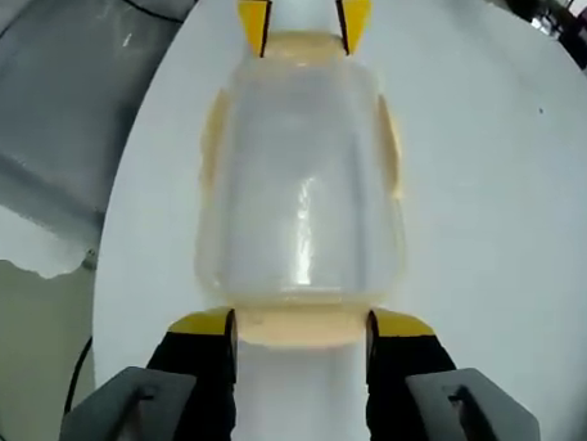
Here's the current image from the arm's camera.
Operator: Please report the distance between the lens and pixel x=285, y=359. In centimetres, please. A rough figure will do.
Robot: 18 centimetres
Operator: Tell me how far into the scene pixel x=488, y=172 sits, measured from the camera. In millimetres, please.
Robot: 237 millimetres
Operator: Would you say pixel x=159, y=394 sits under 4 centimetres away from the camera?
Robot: nope
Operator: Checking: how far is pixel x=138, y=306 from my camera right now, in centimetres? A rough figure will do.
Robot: 18 centimetres
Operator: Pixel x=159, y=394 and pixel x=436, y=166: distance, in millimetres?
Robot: 269 millimetres
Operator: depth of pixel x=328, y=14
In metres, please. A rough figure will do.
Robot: 0.32 metres
